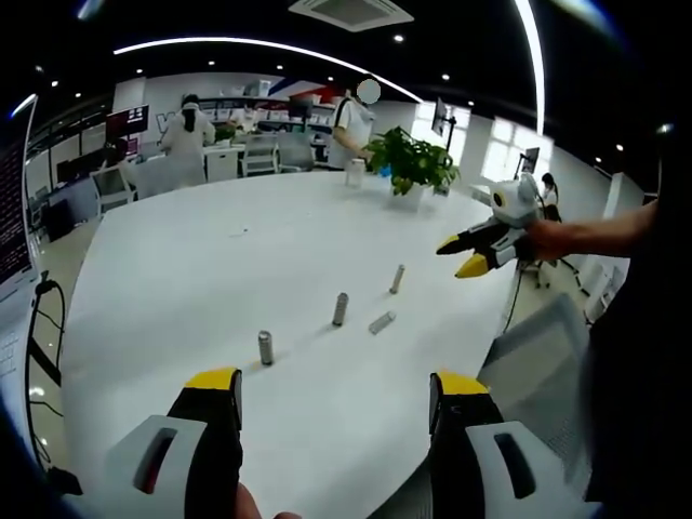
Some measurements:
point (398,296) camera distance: 41.7 cm
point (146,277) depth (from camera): 33.8 cm
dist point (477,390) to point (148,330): 39.3 cm
